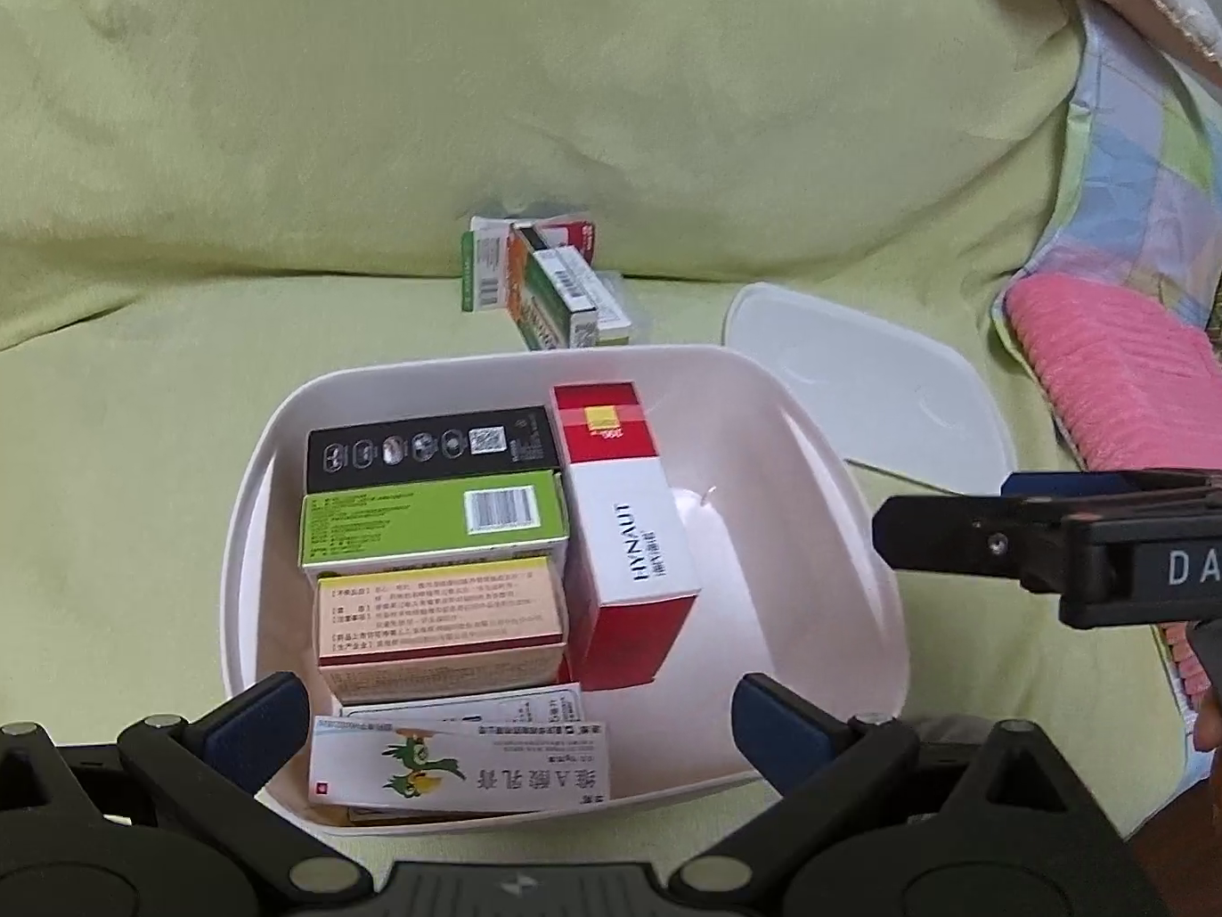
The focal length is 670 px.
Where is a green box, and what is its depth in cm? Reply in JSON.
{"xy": [494, 516], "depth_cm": 30.0}
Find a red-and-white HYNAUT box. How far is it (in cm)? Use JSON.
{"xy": [633, 580], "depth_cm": 27.7}
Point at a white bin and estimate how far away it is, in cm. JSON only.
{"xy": [801, 604], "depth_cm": 33.8}
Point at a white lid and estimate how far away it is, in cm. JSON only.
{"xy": [900, 403], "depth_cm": 51.6}
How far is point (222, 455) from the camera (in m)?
0.466
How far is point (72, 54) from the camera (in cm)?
37.0
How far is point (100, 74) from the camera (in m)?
0.392
